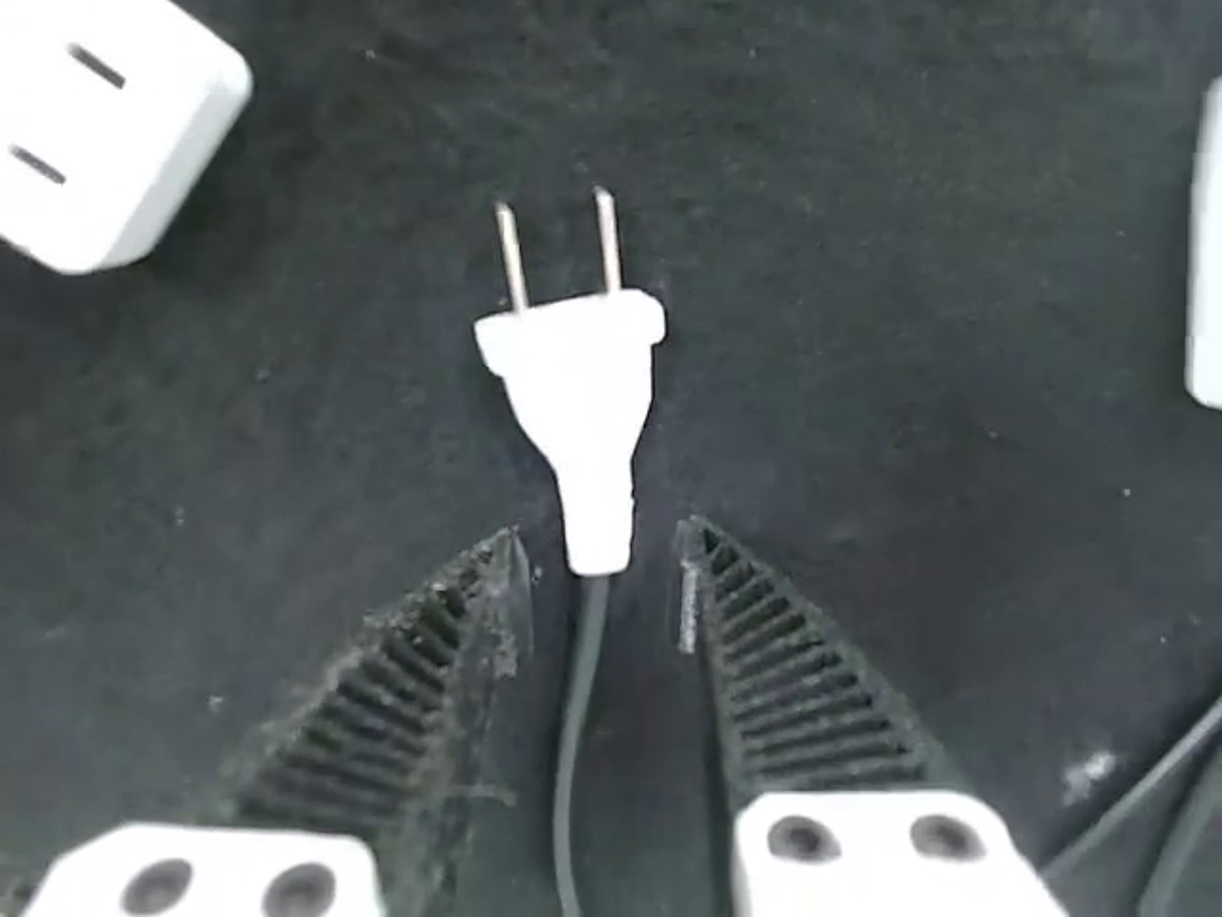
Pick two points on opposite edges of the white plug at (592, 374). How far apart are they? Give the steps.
True size ≈ 2.1 cm
Endpoints: (512, 408), (649, 351)
Size in pixels = √((649 − 512)² + (408 − 351)²) = 148 px
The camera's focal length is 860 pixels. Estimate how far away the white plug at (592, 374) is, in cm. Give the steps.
Distance = focal length × true size / size in pixels = 860 × 2.1 / 148 = 12.2 cm
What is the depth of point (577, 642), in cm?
13.4
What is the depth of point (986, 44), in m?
0.12
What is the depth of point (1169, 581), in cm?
15.1
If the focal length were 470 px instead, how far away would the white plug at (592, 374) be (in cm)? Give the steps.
Distance = focal length × true size / size in pixels = 470 × 2.1 / 148 = 6.7 cm
